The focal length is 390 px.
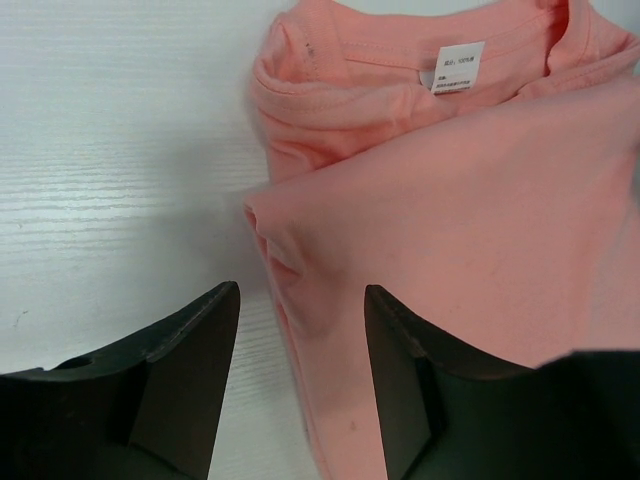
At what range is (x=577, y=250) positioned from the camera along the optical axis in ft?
0.700

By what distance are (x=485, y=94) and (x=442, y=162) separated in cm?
8.3

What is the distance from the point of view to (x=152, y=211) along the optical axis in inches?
6.87

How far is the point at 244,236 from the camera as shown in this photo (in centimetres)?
18.9

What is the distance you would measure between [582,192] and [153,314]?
0.228 metres

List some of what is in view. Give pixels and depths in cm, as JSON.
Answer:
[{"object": "white label", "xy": [457, 67], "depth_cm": 19.0}]

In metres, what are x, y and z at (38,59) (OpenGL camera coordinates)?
(-0.111, 0.075, -0.154)

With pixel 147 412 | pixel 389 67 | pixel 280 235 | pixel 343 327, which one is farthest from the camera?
pixel 389 67

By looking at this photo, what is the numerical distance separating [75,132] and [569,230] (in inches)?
9.66

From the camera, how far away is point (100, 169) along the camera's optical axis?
0.544 ft

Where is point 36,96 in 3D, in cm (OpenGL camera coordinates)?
(-11.3, 6.0, -15.5)

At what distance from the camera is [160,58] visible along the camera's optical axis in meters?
0.168

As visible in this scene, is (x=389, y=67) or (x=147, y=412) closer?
(x=147, y=412)

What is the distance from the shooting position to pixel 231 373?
0.195 metres

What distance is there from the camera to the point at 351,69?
18.9 cm

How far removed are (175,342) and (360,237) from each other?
93mm

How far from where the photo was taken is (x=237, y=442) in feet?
0.659

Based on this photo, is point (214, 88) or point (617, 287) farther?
point (617, 287)
